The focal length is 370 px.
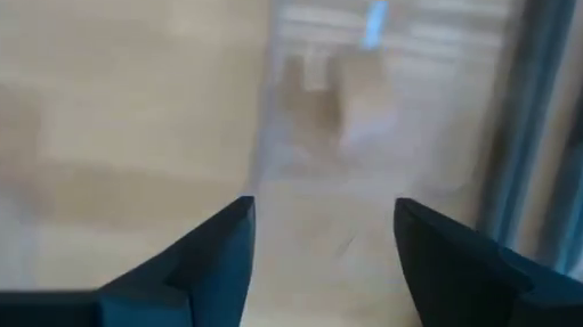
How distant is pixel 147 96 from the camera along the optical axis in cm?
25.9

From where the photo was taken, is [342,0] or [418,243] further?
[342,0]

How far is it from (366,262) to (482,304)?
0.242 m

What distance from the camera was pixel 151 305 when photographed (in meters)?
0.048

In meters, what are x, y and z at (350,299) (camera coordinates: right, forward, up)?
(0.049, 0.307, -0.112)

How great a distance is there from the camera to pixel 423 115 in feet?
0.910

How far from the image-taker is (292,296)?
0.302 metres

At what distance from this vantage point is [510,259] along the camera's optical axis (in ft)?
0.215

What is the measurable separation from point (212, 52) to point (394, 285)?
9.17 inches

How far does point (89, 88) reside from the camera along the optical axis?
25.4 centimetres

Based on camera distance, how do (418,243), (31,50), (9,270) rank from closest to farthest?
(418,243), (31,50), (9,270)

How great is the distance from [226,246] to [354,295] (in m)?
0.257

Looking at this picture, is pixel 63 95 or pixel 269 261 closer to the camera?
pixel 63 95

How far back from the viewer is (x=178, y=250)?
0.073 m

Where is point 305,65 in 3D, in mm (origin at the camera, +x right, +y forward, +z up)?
(10, 262, 70)

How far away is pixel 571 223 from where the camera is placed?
28.2 centimetres

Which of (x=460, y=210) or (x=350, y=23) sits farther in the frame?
(x=460, y=210)

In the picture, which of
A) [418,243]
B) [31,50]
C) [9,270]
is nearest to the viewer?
[418,243]

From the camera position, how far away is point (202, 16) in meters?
0.249

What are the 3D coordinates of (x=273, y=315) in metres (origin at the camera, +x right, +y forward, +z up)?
(-0.015, 0.304, -0.124)

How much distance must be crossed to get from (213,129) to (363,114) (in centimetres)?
10.7

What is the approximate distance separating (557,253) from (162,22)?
0.344m

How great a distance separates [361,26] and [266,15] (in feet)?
0.222
